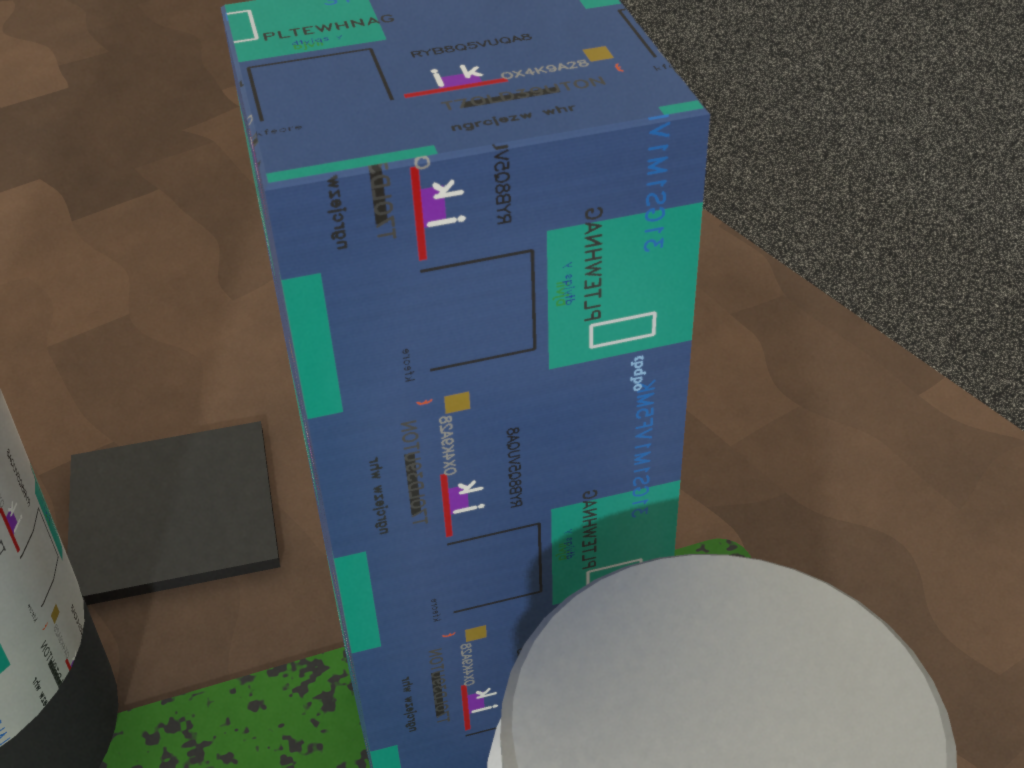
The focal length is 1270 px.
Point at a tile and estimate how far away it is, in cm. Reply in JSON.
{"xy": [171, 513], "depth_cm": 42.9}
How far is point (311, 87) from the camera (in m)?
0.215
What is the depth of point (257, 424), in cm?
46.1
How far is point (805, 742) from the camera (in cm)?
20.6
